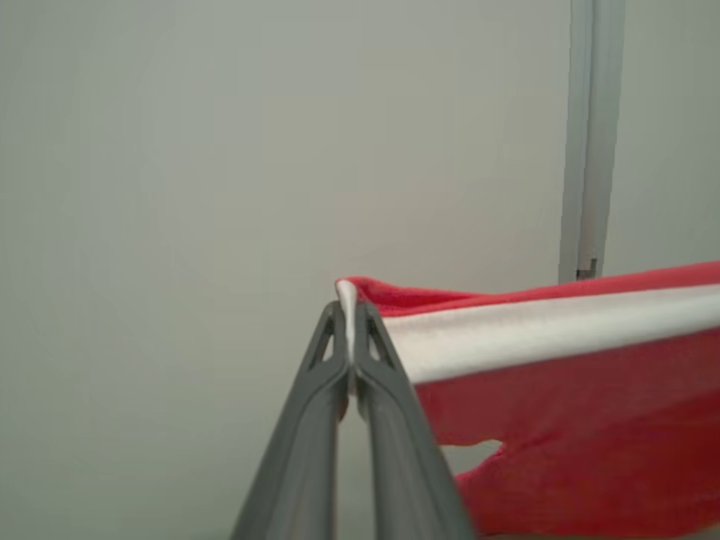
shallower of the spot at pixel x=335, y=98 and the spot at pixel x=250, y=454: the spot at pixel x=335, y=98
distance from camera to the spot at pixel x=19, y=322: 40.1 centimetres
depth reading for the spot at pixel x=698, y=98: 43.7 centimetres
camera range to the spot at pixel x=180, y=275: 41.4 centimetres
distance from camera to the spot at pixel x=527, y=180: 43.8 centimetres
distance camera to the spot at pixel x=131, y=473: 46.4 centimetres
